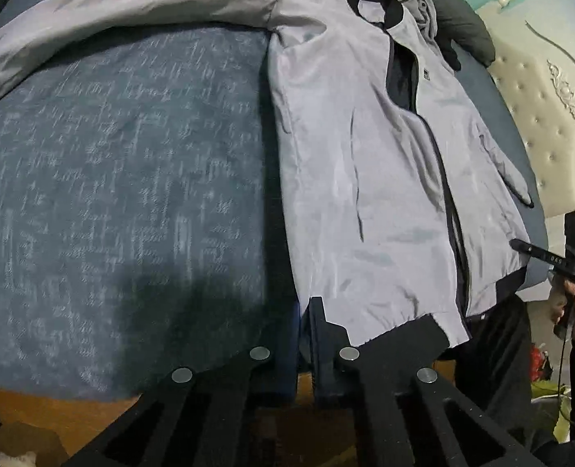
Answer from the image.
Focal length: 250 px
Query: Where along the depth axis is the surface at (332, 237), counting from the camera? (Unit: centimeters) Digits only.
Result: 19.6
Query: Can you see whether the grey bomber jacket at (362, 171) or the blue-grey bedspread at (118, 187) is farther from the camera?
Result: grey bomber jacket
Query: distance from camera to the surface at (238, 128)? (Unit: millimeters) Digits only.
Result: 190
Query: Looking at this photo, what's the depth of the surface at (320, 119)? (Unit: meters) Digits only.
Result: 0.215
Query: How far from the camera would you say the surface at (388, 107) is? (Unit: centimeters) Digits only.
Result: 27.1
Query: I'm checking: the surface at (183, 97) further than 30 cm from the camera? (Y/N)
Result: N
